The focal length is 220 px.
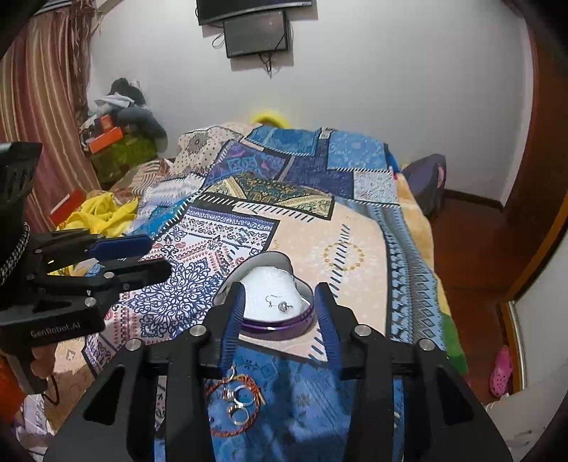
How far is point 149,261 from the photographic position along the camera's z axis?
13.2 cm

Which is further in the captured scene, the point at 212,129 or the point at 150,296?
the point at 212,129

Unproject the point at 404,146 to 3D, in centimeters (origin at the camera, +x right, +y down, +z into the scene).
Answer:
(87.1, -60.3, 122.9)

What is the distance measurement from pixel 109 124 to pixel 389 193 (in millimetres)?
1753

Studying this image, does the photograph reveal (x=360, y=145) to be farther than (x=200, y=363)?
Yes

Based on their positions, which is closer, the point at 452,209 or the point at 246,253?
the point at 246,253

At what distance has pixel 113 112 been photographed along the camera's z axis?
3.637ft

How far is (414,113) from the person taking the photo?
1.05m

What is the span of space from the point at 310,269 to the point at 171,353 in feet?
0.73

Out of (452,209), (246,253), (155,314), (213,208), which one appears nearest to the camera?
(155,314)

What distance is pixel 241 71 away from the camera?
1136mm

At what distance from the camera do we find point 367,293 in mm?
229

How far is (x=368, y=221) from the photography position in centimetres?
35.4

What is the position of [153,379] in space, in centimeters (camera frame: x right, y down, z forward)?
(-4.7, 5.6, 6.1)

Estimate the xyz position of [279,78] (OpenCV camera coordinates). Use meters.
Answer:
(0.016, -0.994, 1.135)

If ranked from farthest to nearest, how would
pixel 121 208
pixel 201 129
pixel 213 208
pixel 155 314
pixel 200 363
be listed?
pixel 201 129 → pixel 121 208 → pixel 213 208 → pixel 155 314 → pixel 200 363

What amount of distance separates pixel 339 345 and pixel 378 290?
0.18 meters

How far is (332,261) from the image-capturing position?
27.4cm

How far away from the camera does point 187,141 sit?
2.264 ft

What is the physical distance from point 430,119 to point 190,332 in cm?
162.7

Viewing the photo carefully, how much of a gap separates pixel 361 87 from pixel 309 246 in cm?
128.1

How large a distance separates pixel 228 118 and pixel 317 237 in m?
1.43

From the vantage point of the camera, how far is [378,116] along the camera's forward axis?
3.760 ft
